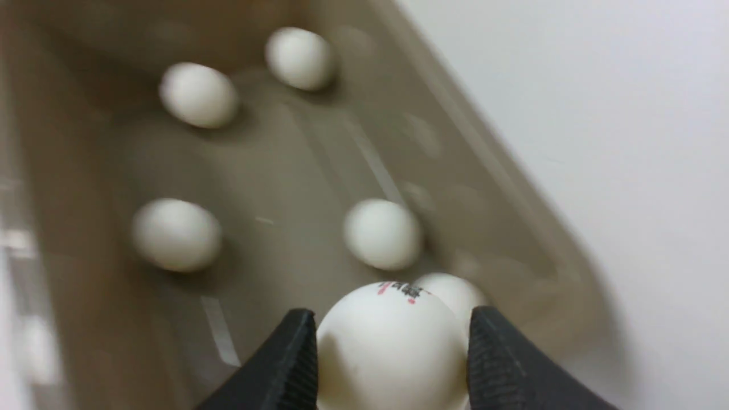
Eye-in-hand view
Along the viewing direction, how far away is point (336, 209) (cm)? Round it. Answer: About 33 cm.
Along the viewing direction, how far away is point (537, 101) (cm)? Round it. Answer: About 23 cm.
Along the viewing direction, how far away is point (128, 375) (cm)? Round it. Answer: About 24 cm.
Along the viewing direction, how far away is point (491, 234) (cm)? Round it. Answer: About 26 cm.
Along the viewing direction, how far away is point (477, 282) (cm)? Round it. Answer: About 29 cm.
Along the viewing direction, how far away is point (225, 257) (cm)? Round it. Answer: About 31 cm.
